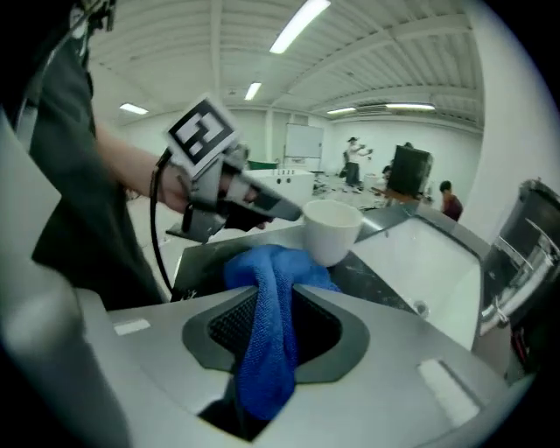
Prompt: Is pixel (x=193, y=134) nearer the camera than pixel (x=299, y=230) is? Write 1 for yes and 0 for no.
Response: 1

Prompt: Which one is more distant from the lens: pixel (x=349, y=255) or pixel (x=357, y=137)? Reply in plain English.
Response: The farther one is pixel (x=357, y=137).

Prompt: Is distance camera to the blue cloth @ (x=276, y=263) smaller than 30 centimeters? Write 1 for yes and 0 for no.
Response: 1

